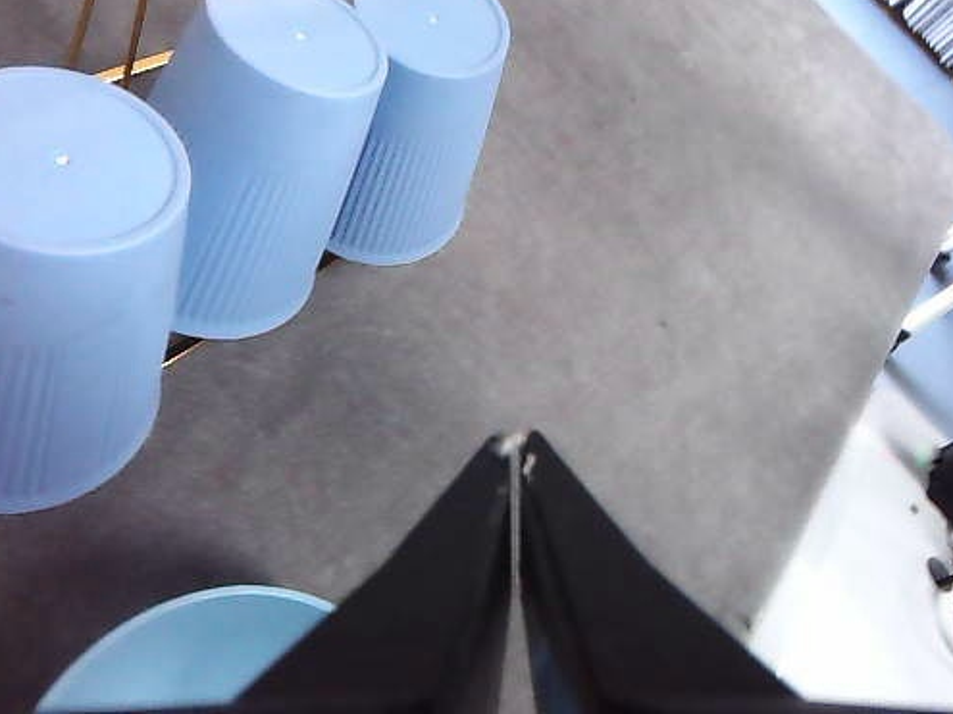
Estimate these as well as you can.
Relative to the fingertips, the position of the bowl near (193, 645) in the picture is lower.
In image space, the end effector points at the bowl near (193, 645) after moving down.
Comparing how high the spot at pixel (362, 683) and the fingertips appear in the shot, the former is lower.
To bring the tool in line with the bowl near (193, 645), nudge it left.
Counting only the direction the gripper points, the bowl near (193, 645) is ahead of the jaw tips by 101 mm.
